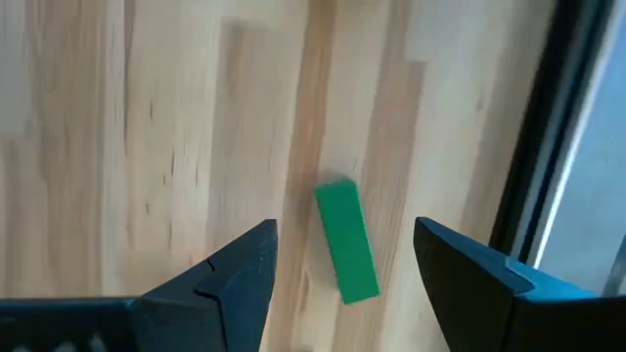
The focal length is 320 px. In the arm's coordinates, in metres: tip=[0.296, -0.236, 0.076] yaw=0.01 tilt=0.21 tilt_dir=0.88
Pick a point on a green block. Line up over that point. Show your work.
Green block: pixel (339, 206)
Where the gripper would land: (316, 176)
Offset right in the picture ≈ 0.012 m
Offset up in the picture ≈ -0.016 m
Picture right, in the arm's axes = (cos(yaw), sin(yaw)) = (cos(0.01), sin(0.01)) = (1.000, 0.010)
Picture up, in the arm's axes = (-sin(yaw), cos(yaw)) = (-0.010, 1.000)
Move = offset right · picture right + offset up · picture up = 0.012 · (1.000, 0.010) + (-0.016) · (-0.010, 1.000) = (0.012, -0.016) m
Target = tip + move = (0.296, -0.236) + (0.012, -0.016) = (0.308, -0.252) m
Distance to move = √(0.012² + (-0.016)²) = 0.02000 m
Lined up already (within 0.02 m)? 0.02000 ≥ 0.02, so no
